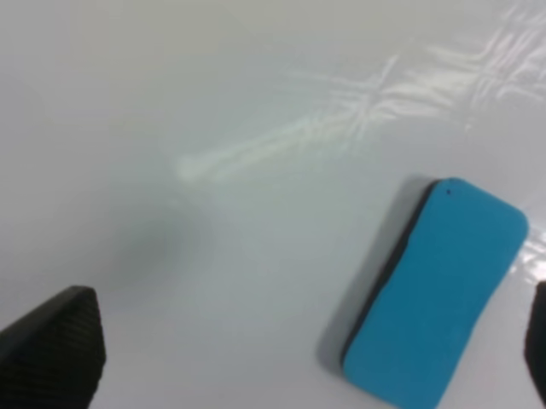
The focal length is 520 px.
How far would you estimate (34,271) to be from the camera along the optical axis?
0.223 meters

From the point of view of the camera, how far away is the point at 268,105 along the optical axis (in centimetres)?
24.1

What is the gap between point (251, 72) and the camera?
0.243 meters

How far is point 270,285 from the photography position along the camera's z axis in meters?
0.230

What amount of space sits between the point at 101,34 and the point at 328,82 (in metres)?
0.107

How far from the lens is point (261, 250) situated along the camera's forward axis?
23.2cm

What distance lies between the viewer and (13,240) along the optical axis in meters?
0.222

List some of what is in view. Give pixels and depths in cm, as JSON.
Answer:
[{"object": "eraser", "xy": [434, 332], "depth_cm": 23.2}, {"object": "bare whiteboard", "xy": [214, 102], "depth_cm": 23.9}]

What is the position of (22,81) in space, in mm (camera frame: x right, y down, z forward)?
(-114, -57, 234)

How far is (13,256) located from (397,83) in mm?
191

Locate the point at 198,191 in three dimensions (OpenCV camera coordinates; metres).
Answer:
(-0.036, -0.007, 0.232)

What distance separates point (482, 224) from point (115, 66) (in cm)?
18.1

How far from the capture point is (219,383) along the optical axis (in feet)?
0.753

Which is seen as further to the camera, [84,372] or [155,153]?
[155,153]

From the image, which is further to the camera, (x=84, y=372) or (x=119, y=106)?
(x=119, y=106)

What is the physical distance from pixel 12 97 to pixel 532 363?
0.226m

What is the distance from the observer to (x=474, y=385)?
0.242m

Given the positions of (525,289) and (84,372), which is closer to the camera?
(84,372)
